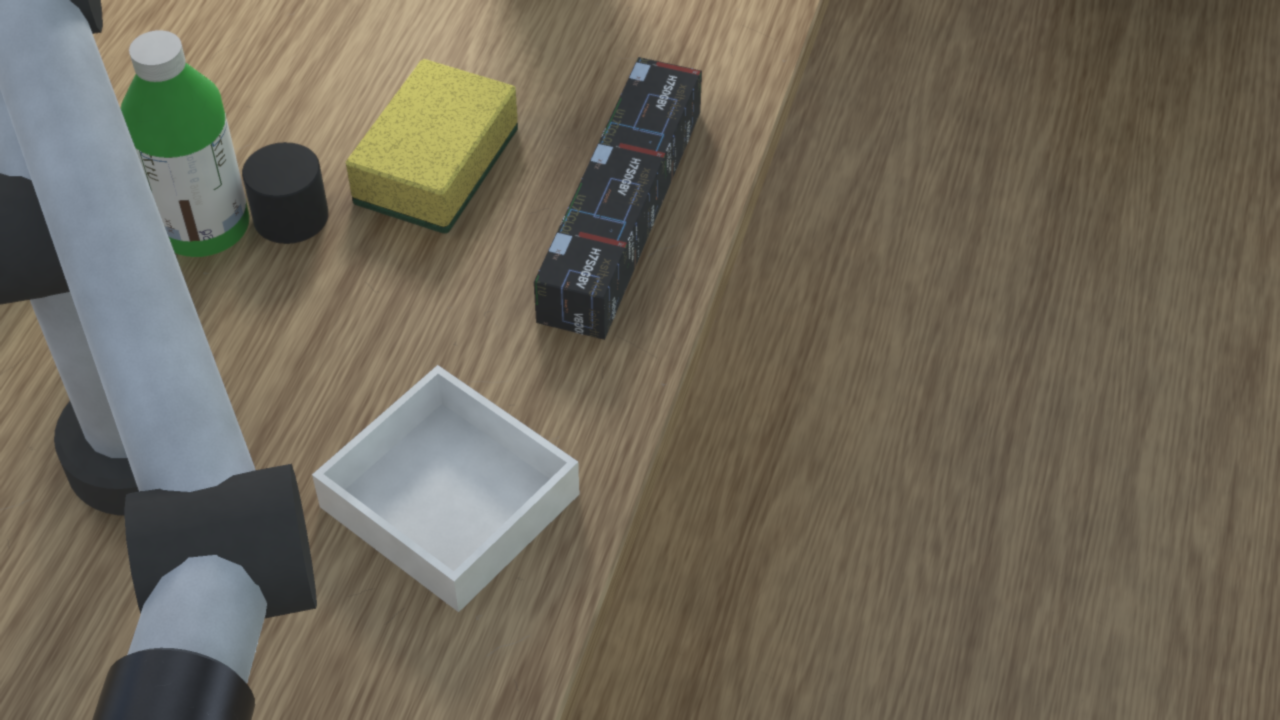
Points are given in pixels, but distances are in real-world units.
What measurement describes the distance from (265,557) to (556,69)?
1.918 ft

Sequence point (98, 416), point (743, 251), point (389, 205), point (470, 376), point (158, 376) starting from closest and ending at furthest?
1. point (158, 376)
2. point (98, 416)
3. point (470, 376)
4. point (389, 205)
5. point (743, 251)

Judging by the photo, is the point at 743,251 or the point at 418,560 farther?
the point at 743,251

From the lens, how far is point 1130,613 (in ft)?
5.86

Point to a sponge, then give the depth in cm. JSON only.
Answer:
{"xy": [433, 146], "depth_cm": 114.5}

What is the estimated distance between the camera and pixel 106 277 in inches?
31.62

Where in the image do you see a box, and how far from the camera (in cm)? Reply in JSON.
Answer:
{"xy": [618, 199], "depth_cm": 111.5}

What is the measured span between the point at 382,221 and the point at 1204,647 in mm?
1018

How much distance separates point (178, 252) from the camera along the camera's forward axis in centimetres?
113.6

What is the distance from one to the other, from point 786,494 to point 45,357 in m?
0.95

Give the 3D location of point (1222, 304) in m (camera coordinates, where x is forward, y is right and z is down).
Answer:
(2.042, 0.669, -0.064)

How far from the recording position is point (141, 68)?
3.390ft

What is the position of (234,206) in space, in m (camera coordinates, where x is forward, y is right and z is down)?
(1.125, -0.256, -0.097)

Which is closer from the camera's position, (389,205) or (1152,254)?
(389,205)

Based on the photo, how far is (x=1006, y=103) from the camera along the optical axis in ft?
7.38

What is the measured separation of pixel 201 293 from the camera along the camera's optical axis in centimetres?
111.8

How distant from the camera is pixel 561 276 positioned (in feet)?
3.53

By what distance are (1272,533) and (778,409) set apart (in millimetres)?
530

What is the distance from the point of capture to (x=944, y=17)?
235.0cm
